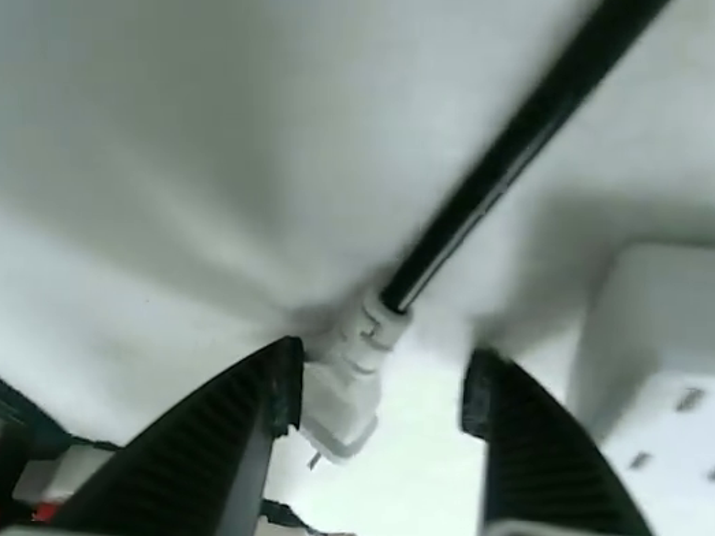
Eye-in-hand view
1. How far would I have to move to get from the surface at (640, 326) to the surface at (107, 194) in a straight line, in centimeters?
The distance is about 8.5 centimeters.
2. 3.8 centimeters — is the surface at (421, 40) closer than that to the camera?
No.
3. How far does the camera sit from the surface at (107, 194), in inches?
Close to 4.1 inches.
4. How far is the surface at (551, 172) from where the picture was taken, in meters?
It's about 0.083 meters away.
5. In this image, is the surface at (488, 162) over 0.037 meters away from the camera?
Yes.
